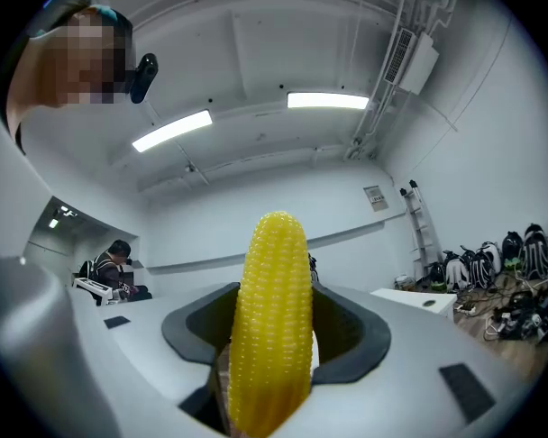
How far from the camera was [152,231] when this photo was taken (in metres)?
2.407

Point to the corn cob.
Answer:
[271,328]

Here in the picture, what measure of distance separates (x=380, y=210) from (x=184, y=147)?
3.874 meters

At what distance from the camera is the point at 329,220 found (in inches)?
90.21

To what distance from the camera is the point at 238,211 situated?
2.451 metres

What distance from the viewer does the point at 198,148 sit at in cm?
211.7

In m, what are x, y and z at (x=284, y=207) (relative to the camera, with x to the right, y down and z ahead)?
(0.185, -0.201, 2.422)

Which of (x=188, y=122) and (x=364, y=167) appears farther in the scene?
(x=364, y=167)

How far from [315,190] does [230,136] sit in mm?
1842

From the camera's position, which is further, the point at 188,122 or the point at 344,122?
the point at 344,122

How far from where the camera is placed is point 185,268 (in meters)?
2.216

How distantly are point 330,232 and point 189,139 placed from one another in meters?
2.892

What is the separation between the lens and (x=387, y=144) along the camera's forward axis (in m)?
2.276

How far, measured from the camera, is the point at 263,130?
6.946 feet

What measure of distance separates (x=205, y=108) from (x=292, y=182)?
1966 mm

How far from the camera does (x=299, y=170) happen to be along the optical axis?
2.678m

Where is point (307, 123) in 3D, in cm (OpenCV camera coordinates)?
(60.7, -171.2, 211.4)

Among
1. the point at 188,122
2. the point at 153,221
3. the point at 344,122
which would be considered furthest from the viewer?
the point at 153,221
